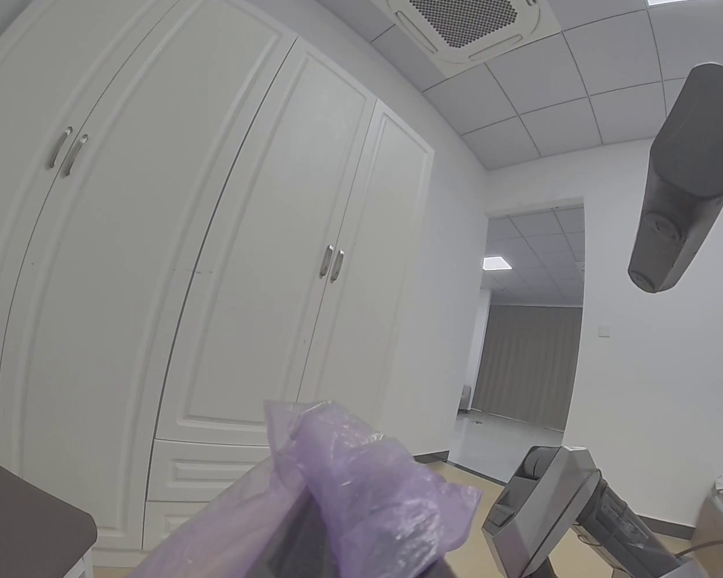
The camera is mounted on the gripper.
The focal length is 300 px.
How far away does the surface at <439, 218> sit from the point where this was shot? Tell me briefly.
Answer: The camera depth at the surface at <439, 218> is 239 cm.
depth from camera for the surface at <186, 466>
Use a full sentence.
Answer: Looking through the camera, the surface at <186, 466> is about 64 cm away.
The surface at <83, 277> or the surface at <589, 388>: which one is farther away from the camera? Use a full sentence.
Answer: Seen from the camera, of the surface at <83, 277> and the surface at <589, 388> the further one is the surface at <589, 388>.
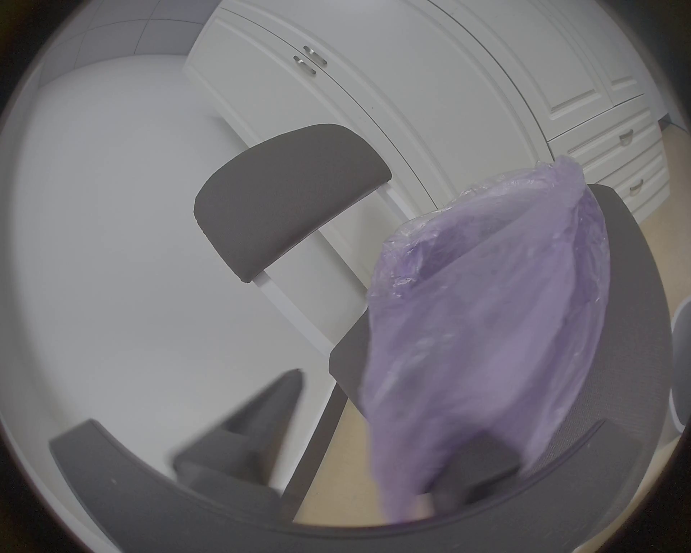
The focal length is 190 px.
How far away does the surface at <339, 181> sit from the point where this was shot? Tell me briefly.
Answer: The camera depth at the surface at <339, 181> is 33 cm.
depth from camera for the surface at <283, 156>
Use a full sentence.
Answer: Looking through the camera, the surface at <283, 156> is about 29 cm away.
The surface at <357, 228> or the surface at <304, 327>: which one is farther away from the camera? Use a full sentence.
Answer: Seen from the camera, of the surface at <357, 228> and the surface at <304, 327> the further one is the surface at <357, 228>.
